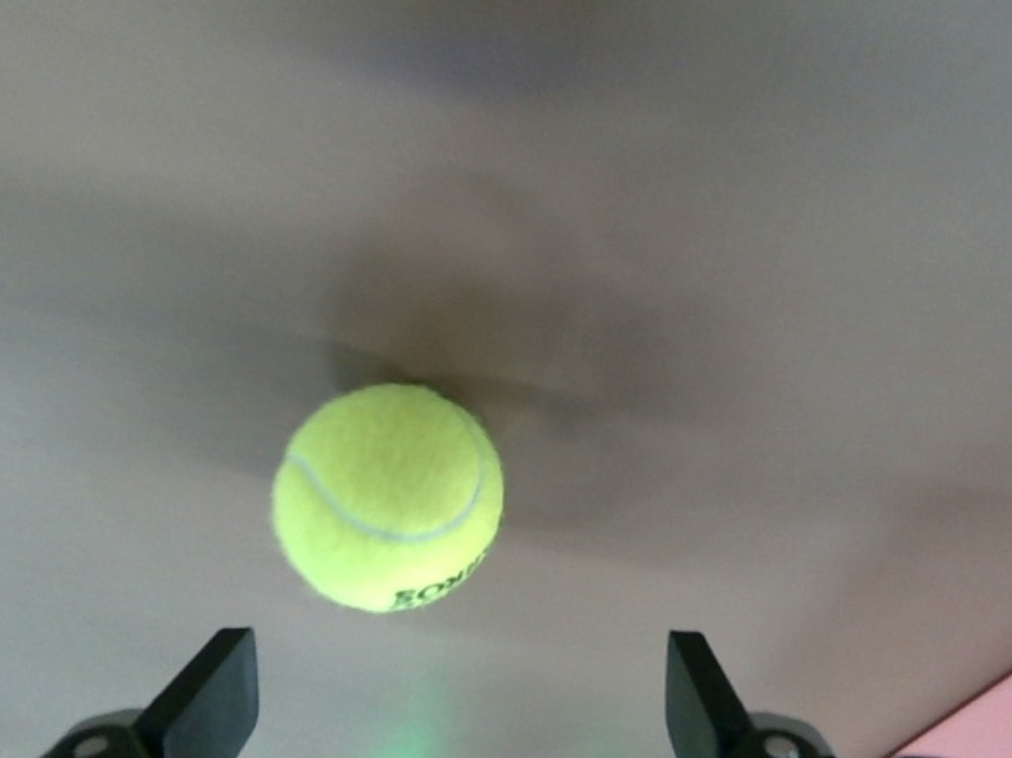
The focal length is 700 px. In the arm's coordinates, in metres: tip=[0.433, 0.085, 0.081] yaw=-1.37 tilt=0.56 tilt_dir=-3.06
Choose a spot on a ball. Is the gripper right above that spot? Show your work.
Ball: at (389, 497)
Spot straight below the gripper: (486, 515)
Gap right in the picture ≈ -0.023 m
Gap up in the picture ≈ 0.015 m
Picture right, in the arm's axes = (cos(yaw), sin(yaw)) = (cos(-1.37), sin(-1.37)) = (0.199, -0.980)
Picture up, in the arm's axes = (-sin(yaw), cos(yaw)) = (0.980, 0.199)
Move = gap right × picture right + gap up × picture up = -0.023 × (0.199, -0.980) + 0.015 × (0.980, 0.199) = (0.010, 0.026) m
New position = tip + move = (0.433, 0.085) + (0.010, 0.026) = (0.443, 0.111) m
Length of the move = √(0.010² + 0.026²) = 0.028 m
Lined up (within 0.02 m)? 0.028 ≥ 0.02, so no
